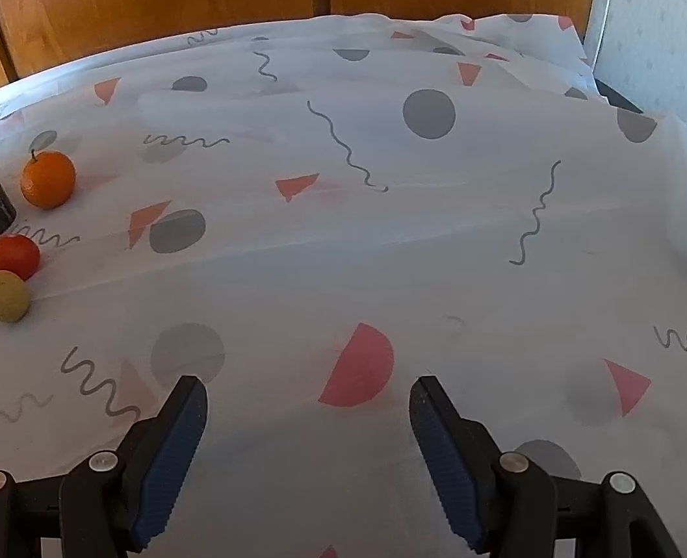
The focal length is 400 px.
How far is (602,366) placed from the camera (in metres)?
0.145

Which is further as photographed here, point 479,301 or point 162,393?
point 479,301

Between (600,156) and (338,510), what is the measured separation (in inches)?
9.10

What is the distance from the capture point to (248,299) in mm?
165

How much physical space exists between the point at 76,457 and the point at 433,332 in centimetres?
14.7

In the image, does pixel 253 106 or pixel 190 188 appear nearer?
pixel 190 188

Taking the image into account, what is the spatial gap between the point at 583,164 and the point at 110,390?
0.888 ft

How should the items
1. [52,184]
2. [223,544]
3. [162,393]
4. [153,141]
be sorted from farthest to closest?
1. [153,141]
2. [52,184]
3. [162,393]
4. [223,544]

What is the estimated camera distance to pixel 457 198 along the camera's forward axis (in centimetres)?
20.8

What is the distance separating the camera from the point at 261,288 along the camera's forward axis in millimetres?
169

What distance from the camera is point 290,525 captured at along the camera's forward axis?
0.351 feet

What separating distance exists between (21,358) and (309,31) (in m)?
0.394

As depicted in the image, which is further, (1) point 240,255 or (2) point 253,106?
(2) point 253,106

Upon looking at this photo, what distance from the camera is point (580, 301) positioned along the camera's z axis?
0.167 metres

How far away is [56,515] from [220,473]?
2.55 inches

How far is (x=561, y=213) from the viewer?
0.661 feet

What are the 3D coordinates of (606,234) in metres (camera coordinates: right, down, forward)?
(0.152, -0.025, 0.194)

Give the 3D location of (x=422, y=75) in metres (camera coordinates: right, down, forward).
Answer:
(0.067, -0.165, 0.292)

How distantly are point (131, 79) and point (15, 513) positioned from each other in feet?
1.051

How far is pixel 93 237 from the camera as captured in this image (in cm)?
19.0

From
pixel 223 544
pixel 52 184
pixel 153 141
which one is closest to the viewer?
pixel 223 544

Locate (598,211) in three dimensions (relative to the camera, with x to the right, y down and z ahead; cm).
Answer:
(15.4, -3.9, 20.3)

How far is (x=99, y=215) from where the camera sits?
0.203 m
